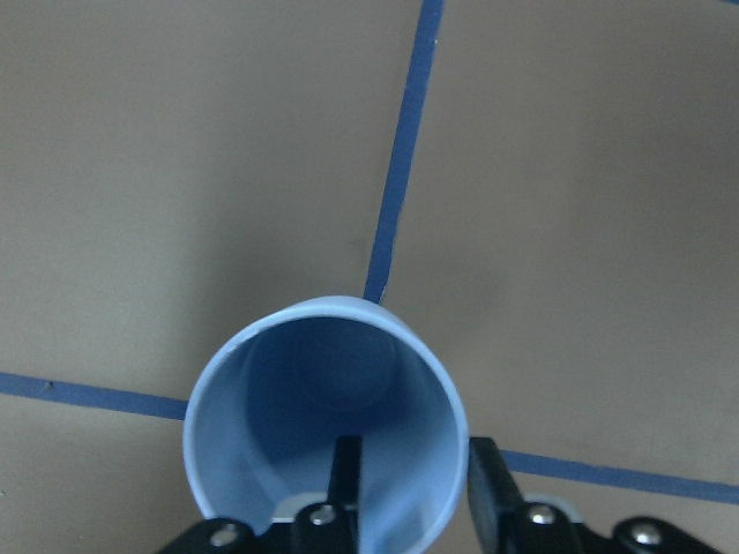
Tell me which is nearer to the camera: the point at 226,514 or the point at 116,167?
the point at 226,514

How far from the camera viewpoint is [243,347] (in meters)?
0.168

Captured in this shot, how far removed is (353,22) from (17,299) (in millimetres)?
196

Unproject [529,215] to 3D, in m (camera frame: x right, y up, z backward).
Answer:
(0.074, 0.030, -0.252)

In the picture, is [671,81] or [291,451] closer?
[291,451]

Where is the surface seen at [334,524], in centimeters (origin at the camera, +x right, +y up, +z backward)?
(-0.8, -5.0, -11.0)

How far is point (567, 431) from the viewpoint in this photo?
26.5 cm

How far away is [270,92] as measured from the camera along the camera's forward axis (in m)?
0.238

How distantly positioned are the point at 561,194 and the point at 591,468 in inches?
5.38

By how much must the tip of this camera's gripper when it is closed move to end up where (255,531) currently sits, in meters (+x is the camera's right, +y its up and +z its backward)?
(-0.046, -0.016, 0.005)

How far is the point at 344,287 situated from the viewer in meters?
0.250

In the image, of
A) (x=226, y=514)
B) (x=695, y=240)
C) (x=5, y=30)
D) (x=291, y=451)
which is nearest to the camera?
(x=226, y=514)

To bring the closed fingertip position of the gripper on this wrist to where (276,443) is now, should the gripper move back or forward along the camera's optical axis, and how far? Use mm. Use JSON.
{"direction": "forward", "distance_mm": 43}

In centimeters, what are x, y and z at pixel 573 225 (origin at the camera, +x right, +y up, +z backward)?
(9.5, 2.5, -25.3)

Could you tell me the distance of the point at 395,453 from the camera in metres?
0.206

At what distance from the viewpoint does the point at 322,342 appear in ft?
0.818

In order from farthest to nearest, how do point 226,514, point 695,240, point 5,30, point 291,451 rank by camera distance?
point 695,240 → point 5,30 → point 291,451 → point 226,514

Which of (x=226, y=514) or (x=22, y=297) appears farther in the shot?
(x=22, y=297)

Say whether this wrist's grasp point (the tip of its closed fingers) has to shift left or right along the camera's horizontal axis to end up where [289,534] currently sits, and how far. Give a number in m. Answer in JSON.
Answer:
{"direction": "left", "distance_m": 0.030}

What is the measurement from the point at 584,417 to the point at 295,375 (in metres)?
0.144

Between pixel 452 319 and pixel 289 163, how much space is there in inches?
4.12

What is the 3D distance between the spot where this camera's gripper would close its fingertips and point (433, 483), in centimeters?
1.5

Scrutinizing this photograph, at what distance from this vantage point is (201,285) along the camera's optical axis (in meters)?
0.246

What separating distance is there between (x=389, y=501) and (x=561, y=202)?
15.6 cm

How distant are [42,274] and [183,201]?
0.072 meters

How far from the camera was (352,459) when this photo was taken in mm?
142

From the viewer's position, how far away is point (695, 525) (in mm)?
275
